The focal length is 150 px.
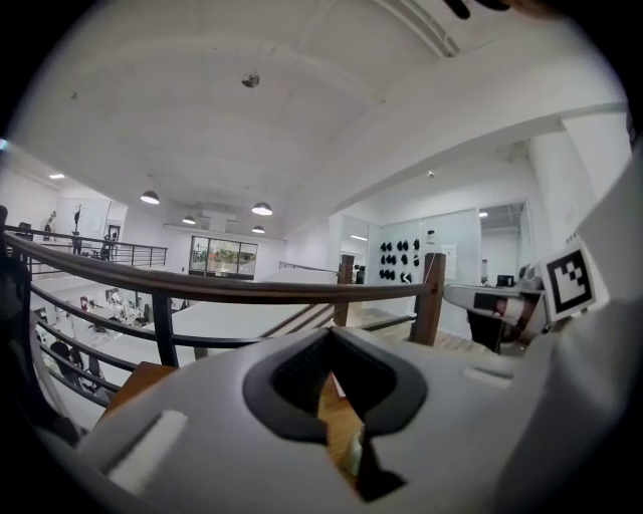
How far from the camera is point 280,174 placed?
12.248 feet

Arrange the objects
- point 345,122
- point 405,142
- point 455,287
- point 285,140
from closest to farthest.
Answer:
point 455,287 < point 405,142 < point 345,122 < point 285,140

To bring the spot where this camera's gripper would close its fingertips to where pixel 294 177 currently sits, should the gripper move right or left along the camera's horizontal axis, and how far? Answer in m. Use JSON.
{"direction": "left", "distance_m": 0.833}

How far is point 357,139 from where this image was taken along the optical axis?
2.086 metres

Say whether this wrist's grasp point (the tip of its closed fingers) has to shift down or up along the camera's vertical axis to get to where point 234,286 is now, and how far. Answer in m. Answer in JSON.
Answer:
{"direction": "down", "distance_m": 0.047}

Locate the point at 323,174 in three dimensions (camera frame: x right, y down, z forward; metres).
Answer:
(-0.039, -1.846, 3.148)

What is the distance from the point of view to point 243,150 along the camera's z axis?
9.076 ft

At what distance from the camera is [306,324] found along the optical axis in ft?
6.652

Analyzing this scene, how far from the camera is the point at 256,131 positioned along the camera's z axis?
2.288 m

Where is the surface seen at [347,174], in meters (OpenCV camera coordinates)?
(0.369, -1.358, 2.303)

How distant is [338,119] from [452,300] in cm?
309.6

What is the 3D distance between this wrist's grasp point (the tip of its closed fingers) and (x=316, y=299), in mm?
489

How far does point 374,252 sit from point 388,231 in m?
0.706

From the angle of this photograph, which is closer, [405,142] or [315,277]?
[405,142]

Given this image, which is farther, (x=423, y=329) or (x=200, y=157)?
(x=200, y=157)

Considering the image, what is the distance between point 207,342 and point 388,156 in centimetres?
219.4

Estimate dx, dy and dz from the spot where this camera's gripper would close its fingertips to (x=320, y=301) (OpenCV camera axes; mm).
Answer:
(-23, 131, 485)

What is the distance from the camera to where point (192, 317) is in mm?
1346

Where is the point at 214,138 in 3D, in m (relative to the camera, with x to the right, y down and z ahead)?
(-2.320, -2.494, 2.263)

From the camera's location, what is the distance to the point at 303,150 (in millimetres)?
2894

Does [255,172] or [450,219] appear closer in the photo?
[450,219]

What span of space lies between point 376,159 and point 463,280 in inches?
101.96

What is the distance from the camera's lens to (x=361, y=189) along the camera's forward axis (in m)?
1.962

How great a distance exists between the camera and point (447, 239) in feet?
8.280

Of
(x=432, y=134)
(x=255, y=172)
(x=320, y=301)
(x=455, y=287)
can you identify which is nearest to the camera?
(x=455, y=287)

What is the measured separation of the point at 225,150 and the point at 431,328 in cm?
469.5

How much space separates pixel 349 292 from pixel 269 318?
1.564 meters
